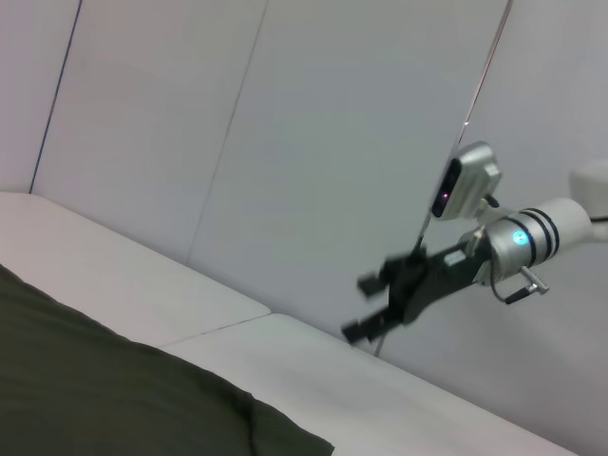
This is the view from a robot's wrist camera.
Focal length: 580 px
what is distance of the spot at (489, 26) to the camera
Close to 83.4 cm.
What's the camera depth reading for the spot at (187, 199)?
Roughly 103.3 cm from the viewpoint.
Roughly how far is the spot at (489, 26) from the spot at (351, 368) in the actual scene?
About 52.5 cm, straight-line.
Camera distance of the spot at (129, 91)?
Close to 107.0 cm.
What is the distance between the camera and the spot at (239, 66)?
About 98.8 cm.
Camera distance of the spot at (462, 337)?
About 85.8 cm.
